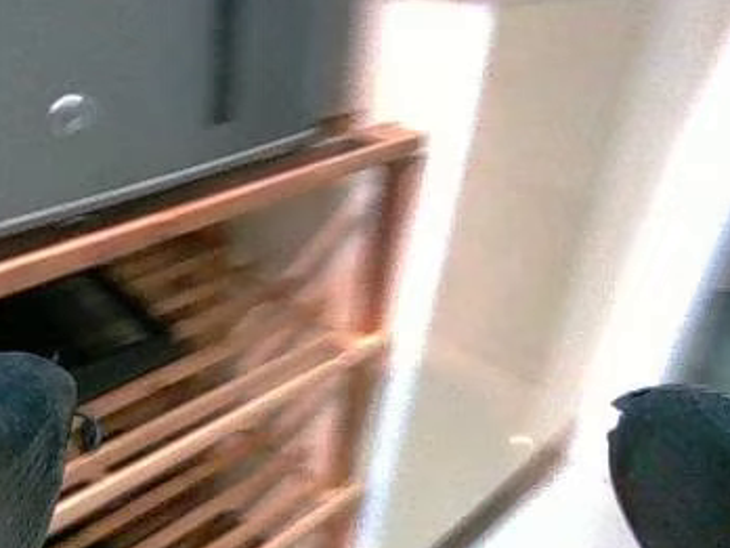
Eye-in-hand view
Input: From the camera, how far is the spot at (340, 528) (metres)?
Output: Approximately 0.798 m.
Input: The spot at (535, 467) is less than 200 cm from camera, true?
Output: Yep
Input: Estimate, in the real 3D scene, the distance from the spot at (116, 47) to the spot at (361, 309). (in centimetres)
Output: Approximately 33.9 cm.
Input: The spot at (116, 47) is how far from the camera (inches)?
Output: Maybe 16.1 in.
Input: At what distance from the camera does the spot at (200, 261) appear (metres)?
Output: Approximately 0.710 m.
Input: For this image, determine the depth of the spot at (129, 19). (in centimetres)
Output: Around 41.0 cm.
